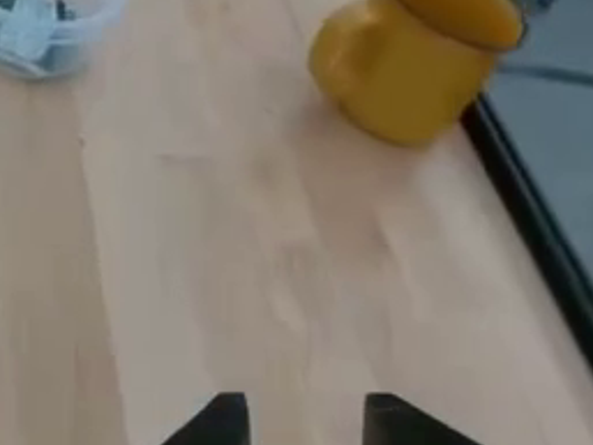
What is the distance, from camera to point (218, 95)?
0.508 metres

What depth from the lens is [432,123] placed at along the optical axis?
0.539 meters

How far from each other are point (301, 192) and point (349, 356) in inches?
4.65

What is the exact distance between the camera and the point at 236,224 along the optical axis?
17.27 inches

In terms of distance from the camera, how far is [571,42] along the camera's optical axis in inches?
113.18

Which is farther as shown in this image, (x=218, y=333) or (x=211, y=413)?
(x=218, y=333)

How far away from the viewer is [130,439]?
12.92 inches

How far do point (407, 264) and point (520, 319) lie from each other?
0.267ft

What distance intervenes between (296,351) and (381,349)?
0.178ft

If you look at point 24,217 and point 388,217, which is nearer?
point 24,217

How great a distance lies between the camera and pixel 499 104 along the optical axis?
2409mm

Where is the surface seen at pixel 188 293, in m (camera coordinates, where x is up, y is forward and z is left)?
(-0.039, 0.393, 0.059)

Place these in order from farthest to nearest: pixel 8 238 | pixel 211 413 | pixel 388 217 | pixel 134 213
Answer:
pixel 388 217
pixel 134 213
pixel 8 238
pixel 211 413

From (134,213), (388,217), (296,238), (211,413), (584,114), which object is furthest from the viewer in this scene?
(584,114)

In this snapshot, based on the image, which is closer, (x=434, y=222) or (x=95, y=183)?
(x=95, y=183)

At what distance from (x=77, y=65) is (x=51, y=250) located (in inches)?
5.61

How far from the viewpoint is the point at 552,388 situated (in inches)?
17.98

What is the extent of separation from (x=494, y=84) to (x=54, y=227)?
7.441 ft

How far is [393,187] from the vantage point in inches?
20.37

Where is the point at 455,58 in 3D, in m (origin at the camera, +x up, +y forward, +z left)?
(0.102, 0.492, -0.099)

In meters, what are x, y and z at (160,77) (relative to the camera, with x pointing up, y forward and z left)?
(0.095, 0.497, 0.091)

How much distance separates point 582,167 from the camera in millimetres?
2365

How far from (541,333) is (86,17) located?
35.0 cm
